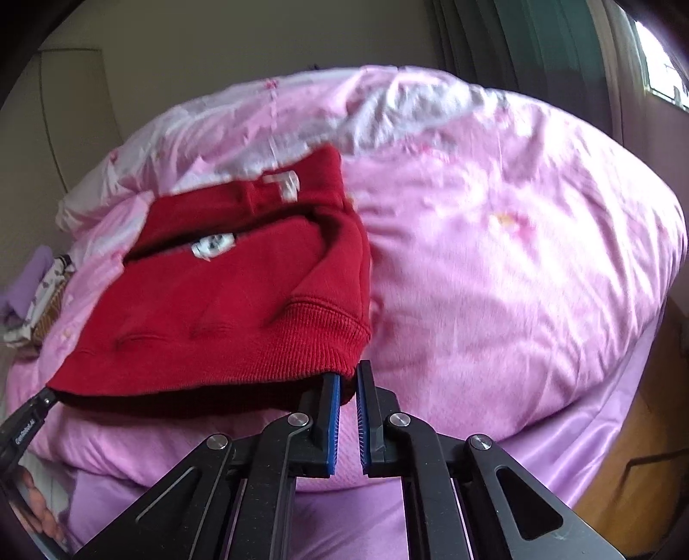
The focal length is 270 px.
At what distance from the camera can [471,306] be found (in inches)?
6.59

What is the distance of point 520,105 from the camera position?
0.346 meters

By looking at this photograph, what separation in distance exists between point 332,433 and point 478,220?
24.0cm

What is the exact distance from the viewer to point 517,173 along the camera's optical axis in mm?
310

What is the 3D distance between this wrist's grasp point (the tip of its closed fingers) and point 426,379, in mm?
58

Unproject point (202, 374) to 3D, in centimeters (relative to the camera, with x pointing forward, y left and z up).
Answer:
(11.4, 7.3, -3.9)

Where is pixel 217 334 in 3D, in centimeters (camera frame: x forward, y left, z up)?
(17.9, 9.8, -2.9)

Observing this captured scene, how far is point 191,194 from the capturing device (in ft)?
1.120

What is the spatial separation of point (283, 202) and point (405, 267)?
185 mm

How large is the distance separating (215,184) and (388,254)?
1.015ft

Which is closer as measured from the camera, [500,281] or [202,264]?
[500,281]

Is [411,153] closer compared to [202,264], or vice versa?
[202,264]

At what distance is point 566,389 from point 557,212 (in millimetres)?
208

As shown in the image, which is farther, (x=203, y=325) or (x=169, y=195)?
(x=169, y=195)

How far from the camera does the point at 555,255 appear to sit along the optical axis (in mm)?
190

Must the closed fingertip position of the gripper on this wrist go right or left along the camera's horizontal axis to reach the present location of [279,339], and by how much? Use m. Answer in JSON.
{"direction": "left", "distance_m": 0.033}

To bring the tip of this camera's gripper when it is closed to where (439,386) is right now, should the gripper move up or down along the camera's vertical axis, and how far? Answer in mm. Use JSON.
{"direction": "down", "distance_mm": 21}

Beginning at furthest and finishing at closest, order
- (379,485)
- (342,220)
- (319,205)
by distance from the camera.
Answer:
(319,205) → (342,220) → (379,485)

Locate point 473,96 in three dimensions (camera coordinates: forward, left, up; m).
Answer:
(0.371, -0.251, 0.398)

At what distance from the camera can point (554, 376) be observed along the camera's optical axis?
154 millimetres

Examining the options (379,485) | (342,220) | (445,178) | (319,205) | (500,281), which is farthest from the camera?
(445,178)

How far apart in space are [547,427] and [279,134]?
59.8 centimetres

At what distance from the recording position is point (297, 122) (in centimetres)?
43.3

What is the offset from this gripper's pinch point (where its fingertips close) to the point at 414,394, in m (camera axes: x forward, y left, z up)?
(0.026, -0.040, -0.026)

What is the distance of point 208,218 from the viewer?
0.296 m

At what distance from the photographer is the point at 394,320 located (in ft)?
0.574

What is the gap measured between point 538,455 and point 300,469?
0.200 metres
